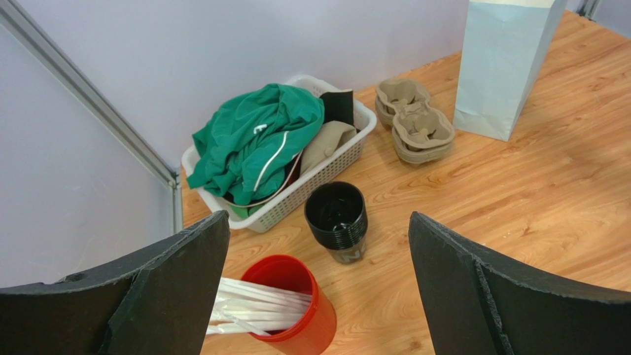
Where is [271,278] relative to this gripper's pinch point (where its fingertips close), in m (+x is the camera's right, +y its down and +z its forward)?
(-0.070, 0.125, 0.318)

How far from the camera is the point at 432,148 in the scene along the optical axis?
58.8 centimetres

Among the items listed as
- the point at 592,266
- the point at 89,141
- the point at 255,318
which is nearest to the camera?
the point at 255,318

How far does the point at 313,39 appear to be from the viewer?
701mm

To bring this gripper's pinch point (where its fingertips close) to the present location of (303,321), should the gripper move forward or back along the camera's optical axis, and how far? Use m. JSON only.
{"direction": "forward", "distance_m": 0.229}

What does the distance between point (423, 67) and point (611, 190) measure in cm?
48.7

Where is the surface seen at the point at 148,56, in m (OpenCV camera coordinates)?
(-0.337, -0.244, 0.624)

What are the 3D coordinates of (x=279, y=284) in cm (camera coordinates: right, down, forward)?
(-6.2, 15.7, 48.4)

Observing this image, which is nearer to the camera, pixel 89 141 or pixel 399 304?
pixel 399 304

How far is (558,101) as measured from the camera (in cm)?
67.3

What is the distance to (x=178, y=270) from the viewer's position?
0.096 meters

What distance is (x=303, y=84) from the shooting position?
75.0 cm

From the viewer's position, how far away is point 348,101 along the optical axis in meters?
0.627

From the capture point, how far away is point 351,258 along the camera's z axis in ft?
1.750

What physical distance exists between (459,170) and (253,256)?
0.433 meters

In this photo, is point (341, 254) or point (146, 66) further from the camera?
point (146, 66)

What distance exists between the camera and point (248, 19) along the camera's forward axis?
632mm

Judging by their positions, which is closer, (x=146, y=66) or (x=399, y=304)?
(x=399, y=304)

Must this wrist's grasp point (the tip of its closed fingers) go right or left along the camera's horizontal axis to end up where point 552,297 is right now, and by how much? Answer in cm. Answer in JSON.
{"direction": "right", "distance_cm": 4.3}

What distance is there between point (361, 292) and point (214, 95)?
0.525 metres

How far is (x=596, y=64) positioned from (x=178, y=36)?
0.900 meters

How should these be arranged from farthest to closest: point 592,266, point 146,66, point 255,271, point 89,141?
point 146,66, point 89,141, point 592,266, point 255,271

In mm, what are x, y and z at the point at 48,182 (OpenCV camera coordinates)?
(-403, 3, 470)

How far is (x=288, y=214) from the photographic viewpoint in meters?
0.653

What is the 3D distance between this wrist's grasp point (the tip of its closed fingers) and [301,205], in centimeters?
51.4

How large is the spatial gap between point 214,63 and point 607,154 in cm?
77.9

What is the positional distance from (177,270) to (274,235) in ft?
1.785
